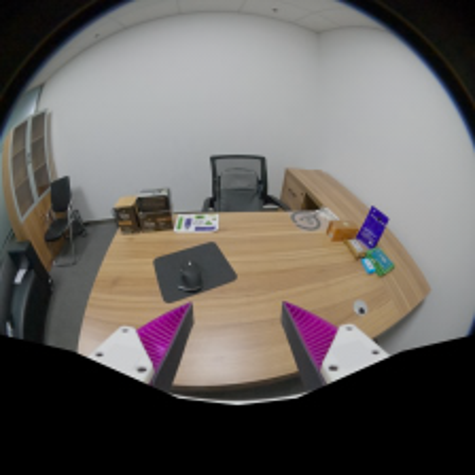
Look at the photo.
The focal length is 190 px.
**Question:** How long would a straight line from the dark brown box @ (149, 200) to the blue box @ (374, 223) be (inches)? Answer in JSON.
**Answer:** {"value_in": 40.5}

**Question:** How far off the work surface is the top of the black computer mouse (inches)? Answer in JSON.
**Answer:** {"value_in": 1.8}

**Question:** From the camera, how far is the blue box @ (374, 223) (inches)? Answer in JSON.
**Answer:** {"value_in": 28.5}

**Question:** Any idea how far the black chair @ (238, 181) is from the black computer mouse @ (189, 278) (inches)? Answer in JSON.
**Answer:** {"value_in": 33.8}

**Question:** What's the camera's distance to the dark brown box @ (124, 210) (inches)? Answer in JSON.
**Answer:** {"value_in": 26.1}

